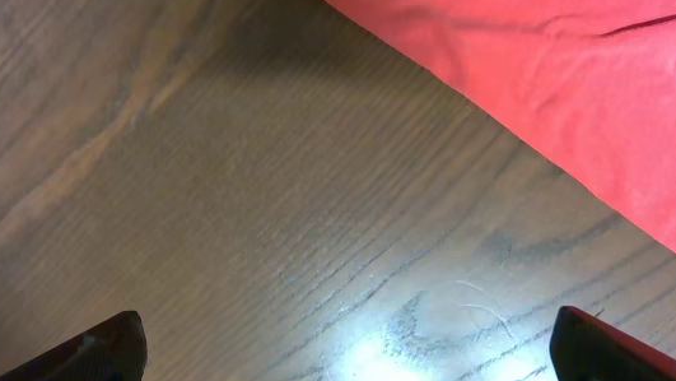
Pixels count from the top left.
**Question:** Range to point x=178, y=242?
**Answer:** 0.246 metres

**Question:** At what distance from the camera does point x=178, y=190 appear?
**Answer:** 0.243 metres

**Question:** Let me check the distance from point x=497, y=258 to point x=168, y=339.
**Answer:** 0.201 metres

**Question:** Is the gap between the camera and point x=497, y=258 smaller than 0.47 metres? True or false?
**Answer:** true

